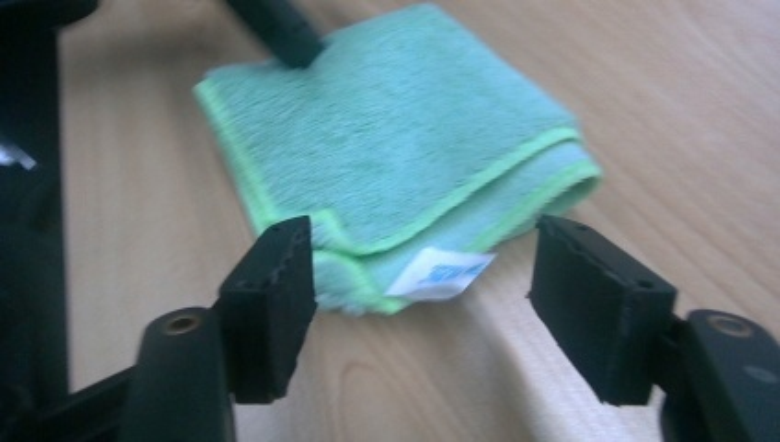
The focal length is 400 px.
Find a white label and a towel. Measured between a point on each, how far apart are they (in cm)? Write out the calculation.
White label: pixel (440, 271), depth: about 13.4 cm
Towel: pixel (405, 142), depth: about 16.6 cm
Gap in the image plane: about 5.0 cm
Depth gap = 16.6 - 13.4 = 3.2 cm
Straight-line distance = sqrt(gap in the image plane^2 + depth gap^2) = sqrt(5.0^2 + 3.2^2) = 5.9 cm
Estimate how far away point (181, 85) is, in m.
0.243
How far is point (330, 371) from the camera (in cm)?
13.9
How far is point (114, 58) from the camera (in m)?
0.274
